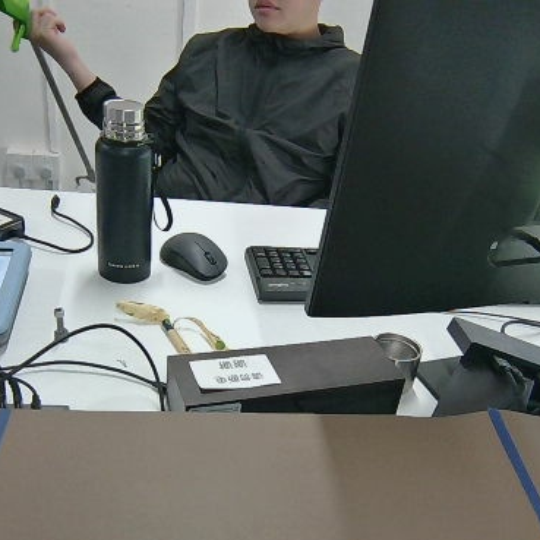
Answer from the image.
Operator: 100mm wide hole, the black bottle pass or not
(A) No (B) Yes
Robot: (B)
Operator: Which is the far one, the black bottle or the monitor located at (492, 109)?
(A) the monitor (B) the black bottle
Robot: (B)
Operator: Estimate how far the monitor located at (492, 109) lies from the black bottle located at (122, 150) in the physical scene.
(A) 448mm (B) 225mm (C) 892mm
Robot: (A)
